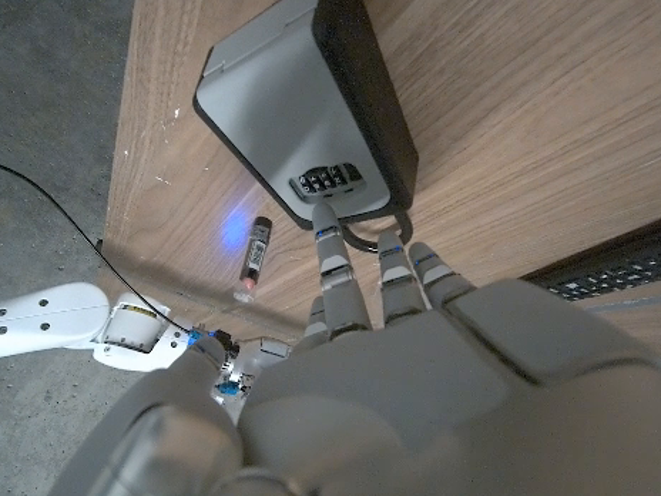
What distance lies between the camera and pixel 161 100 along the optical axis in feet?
0.68

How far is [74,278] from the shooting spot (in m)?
0.64

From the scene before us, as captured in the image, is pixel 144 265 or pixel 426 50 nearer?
pixel 426 50

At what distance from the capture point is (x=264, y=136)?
17.0cm

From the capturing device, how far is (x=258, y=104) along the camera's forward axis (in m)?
0.15

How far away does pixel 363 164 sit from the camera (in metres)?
0.18

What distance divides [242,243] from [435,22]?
26.6cm

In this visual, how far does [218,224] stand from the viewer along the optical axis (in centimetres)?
32.8

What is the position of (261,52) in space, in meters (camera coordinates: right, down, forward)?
(-0.031, -0.079, 0.140)

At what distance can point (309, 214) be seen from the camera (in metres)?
0.22

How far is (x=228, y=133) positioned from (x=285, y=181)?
44 mm

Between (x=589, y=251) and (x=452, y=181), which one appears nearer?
(x=452, y=181)

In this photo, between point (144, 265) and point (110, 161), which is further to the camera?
point (110, 161)

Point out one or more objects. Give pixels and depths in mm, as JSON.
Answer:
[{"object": "tube", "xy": [255, 258], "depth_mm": 285}]

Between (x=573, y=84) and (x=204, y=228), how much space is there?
0.32 meters

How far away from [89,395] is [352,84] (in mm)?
756

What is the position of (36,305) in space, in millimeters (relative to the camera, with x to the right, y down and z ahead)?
(-340, 61, 335)

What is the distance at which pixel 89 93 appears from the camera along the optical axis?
760 millimetres
